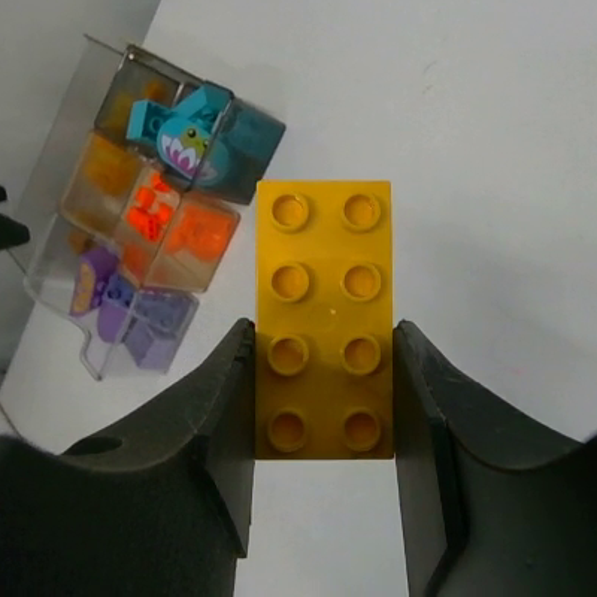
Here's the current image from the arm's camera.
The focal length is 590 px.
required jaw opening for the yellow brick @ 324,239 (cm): 3.1
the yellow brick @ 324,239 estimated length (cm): 6.2
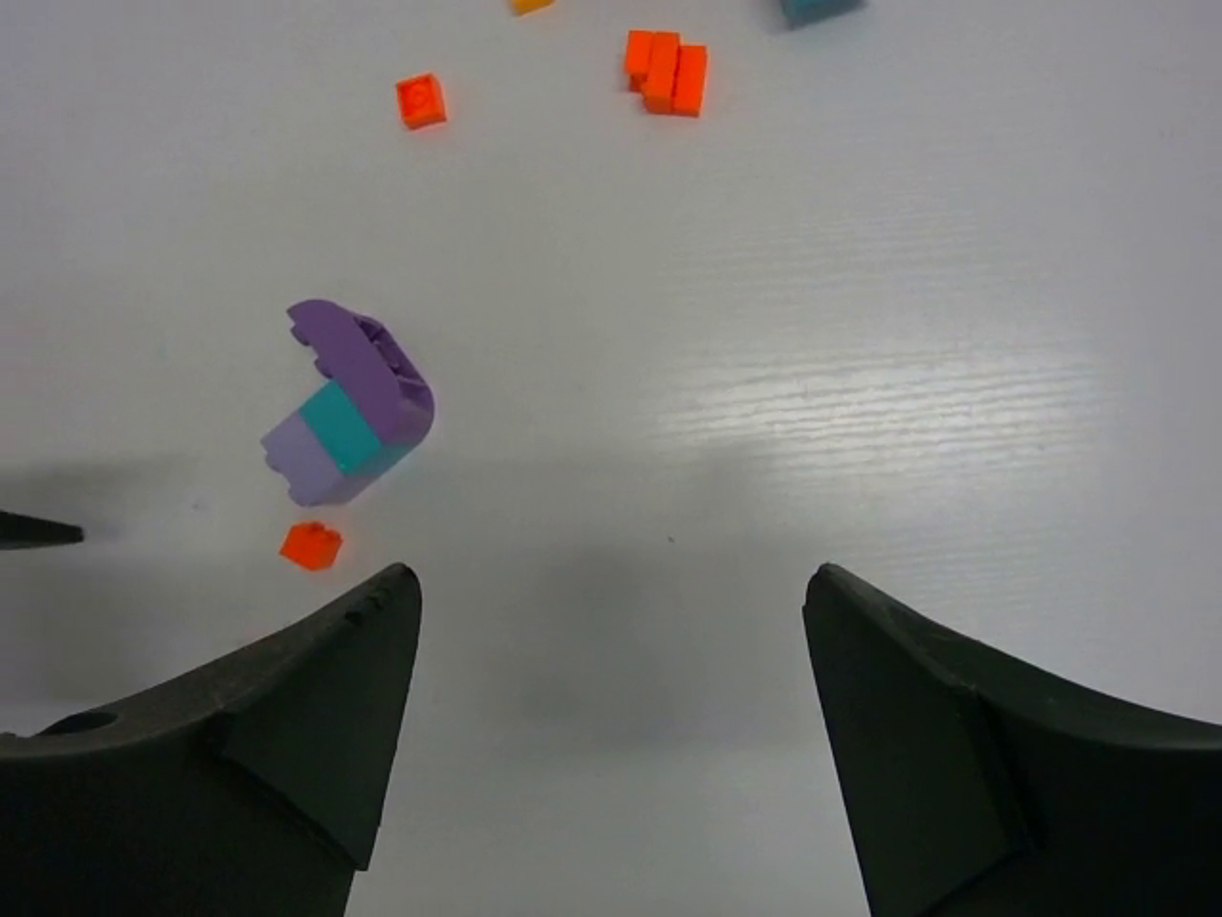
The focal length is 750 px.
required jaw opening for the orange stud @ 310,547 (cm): 2.1
